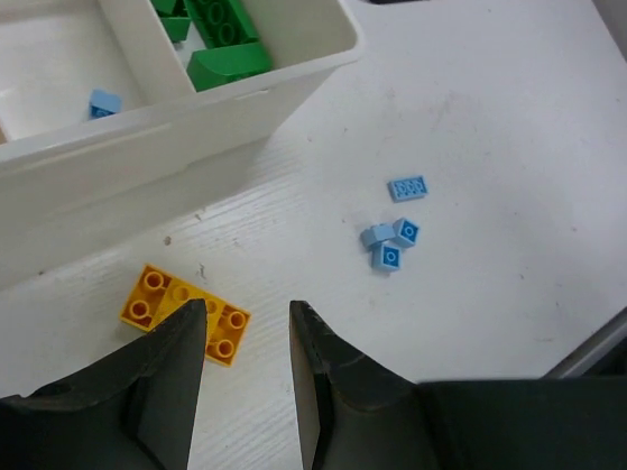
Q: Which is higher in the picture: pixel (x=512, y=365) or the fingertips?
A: The fingertips
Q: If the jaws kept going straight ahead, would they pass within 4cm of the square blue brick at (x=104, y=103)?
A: No
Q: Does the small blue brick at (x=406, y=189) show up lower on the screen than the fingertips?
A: No
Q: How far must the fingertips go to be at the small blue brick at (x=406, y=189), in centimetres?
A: 22.5cm
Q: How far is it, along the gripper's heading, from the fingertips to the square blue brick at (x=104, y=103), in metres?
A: 0.143m
